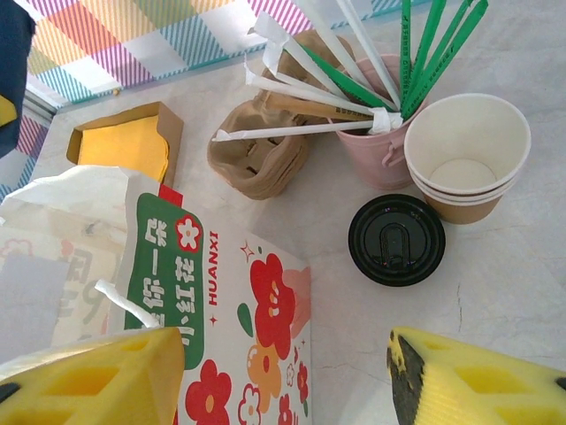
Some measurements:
the black lid seen at x=395, y=238 real width: 8.9 cm.
the black lid seen at x=395, y=238 distance to camera: 35.2 cm.
